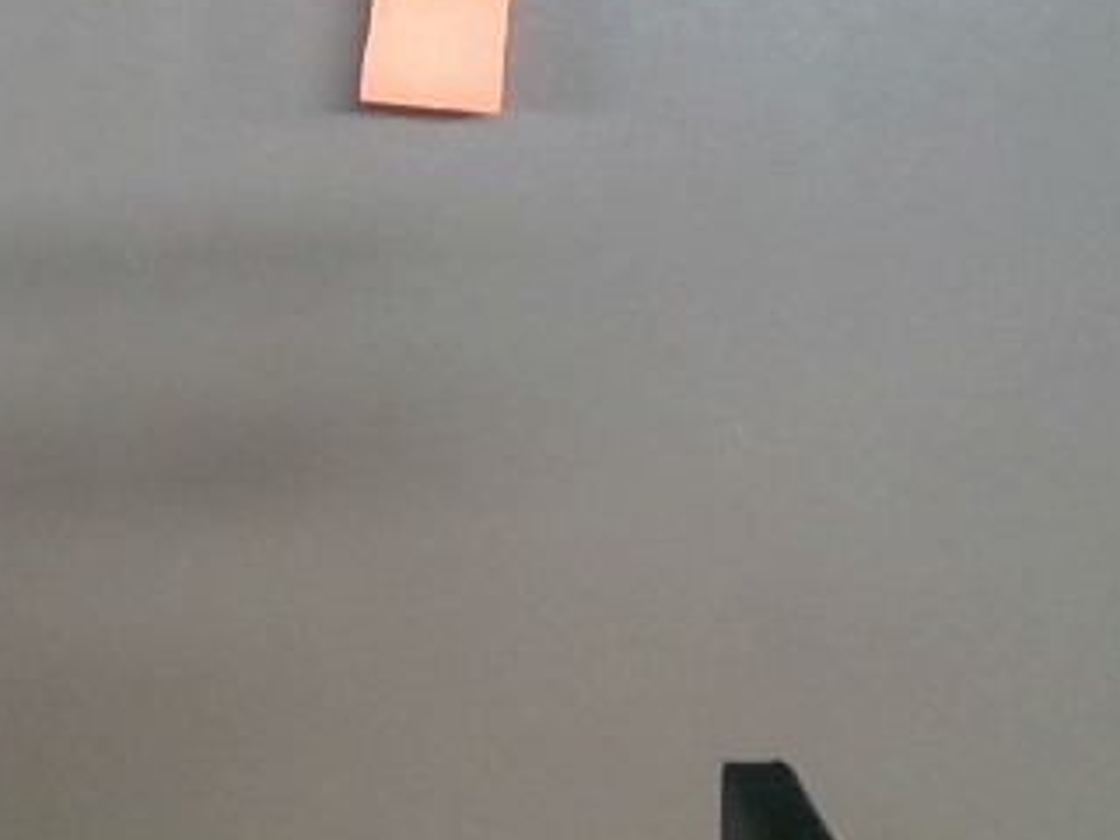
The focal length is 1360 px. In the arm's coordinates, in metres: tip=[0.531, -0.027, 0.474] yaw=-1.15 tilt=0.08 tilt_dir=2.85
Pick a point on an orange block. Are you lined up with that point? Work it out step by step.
Orange block: at (442, 5)
Going straight down, the gripper lands at: (432, 241)
Gap right in the picture ≈ 0.007 m
Gap up in the picture ≈ 0.108 m
Picture right, in the arm's axes = (cos(yaw), sin(yaw)) = (cos(-1.15), sin(-1.15)) = (0.408, -0.913)
Picture up, in the arm's axes = (-sin(yaw), cos(yaw)) = (0.913, 0.408)
Move = gap right · picture right + gap up · picture up = 0.007 · (0.408, -0.913) + 0.108 · (0.913, 0.408) = (0.101, 0.038) m
Goal = tip + move = (0.531, -0.027) + (0.101, 0.038) = (0.632, 0.011) m
Distance to move = √(0.101² + 0.038²) = 0.108 m
Lined up (within 0.02 m)? 0.108 ≥ 0.02, so no
